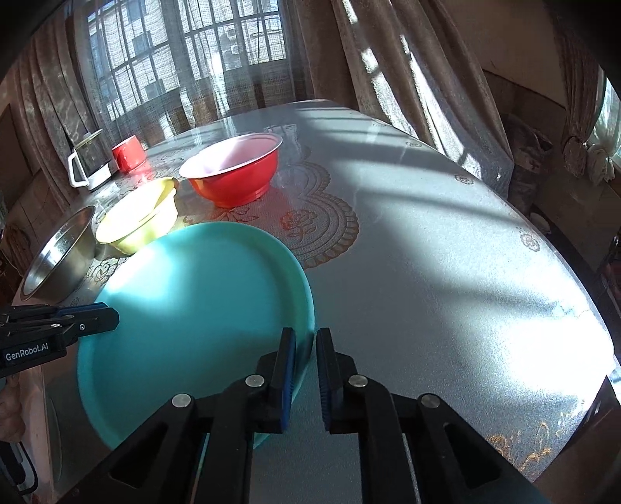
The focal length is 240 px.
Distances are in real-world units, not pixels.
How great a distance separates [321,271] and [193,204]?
199mm

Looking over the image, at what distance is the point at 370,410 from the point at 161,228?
0.800 feet

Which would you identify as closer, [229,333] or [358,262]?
[229,333]

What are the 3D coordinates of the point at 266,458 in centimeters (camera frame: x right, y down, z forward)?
(-2.0, 9.6, 9.4)

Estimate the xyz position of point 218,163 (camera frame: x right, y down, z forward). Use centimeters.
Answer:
(-10.9, -13.5, 26.3)

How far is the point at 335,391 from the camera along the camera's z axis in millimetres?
73

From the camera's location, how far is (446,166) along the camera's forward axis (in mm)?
269

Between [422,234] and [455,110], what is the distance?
3.333 ft

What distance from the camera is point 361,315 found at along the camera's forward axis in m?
0.144

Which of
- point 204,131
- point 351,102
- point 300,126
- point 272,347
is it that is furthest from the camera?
point 351,102

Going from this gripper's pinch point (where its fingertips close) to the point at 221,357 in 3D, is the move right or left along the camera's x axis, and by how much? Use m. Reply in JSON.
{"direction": "left", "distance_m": 0.053}

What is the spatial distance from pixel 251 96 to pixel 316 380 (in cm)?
112.0

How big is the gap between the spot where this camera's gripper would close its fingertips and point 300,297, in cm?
2.7

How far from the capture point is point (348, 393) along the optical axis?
0.073 m

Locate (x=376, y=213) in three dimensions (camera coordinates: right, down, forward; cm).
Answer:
(6.5, -5.2, 20.8)

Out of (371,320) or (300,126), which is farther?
(300,126)

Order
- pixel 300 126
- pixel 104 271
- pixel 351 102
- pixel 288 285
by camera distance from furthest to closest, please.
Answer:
1. pixel 351 102
2. pixel 300 126
3. pixel 104 271
4. pixel 288 285

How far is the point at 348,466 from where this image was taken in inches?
3.43

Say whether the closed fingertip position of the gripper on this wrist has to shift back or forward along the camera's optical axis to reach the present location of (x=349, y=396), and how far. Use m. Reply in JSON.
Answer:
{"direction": "back", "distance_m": 0.056}

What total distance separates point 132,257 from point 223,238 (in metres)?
0.102

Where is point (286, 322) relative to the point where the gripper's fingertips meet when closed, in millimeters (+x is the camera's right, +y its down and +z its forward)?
(-13, -5, 13)

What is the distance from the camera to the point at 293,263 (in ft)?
0.533

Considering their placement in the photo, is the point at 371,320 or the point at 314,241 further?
the point at 314,241

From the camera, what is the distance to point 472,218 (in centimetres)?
19.2

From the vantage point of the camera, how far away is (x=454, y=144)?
0.763 m

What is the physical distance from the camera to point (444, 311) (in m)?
0.136

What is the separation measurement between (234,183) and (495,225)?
263mm
